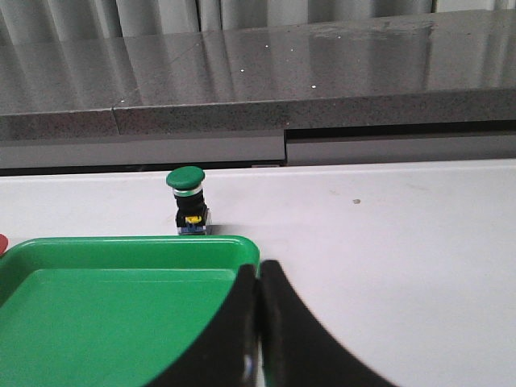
Q: Left or right of the gripper: the green button?
A: Left
Q: Compute the distance along the gripper's forward axis from the finger tips to the green button. I need it in cm.
A: About 26.8 centimeters
